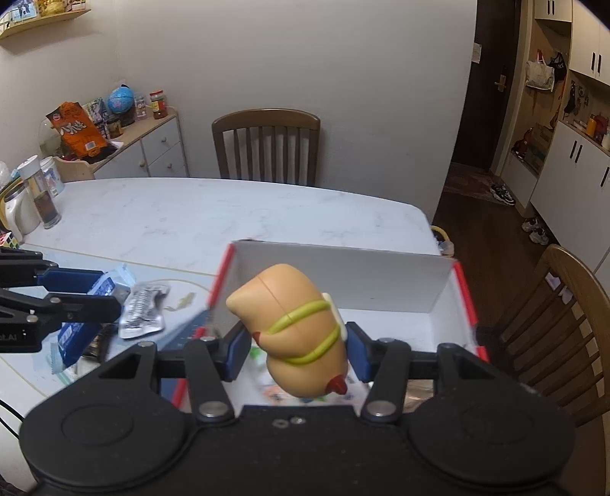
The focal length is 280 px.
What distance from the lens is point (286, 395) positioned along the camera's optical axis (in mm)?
247

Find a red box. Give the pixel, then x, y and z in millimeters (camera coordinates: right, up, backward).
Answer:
[464,290], at (185, -33, -279)

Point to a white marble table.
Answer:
(190, 213)

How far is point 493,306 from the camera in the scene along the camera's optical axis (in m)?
1.284

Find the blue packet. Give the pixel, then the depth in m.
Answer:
[82,325], 0.143 m

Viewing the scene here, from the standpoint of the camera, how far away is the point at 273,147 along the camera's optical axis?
3.817 ft

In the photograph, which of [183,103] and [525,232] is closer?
[183,103]

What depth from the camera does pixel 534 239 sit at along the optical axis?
65.08 inches

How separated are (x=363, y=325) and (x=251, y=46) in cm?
111.7

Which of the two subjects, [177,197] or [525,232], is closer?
[177,197]

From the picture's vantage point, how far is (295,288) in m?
0.125

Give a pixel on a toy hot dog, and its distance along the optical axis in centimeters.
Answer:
(295, 328), 11.7 centimeters

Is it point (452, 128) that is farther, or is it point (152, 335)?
point (452, 128)

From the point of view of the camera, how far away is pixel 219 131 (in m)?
1.052

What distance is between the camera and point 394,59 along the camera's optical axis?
2.780ft

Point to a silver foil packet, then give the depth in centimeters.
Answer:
(143, 310), 36.1 centimeters

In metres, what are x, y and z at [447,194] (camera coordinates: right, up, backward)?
(1.249, 0.554, -2.109)

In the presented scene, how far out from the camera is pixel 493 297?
133.3 centimetres

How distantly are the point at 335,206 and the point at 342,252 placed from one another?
271mm

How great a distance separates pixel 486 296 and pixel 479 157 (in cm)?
185.5

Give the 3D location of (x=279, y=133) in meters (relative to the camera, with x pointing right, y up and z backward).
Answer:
(-0.084, 0.546, -1.136)

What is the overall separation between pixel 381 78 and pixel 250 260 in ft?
3.249
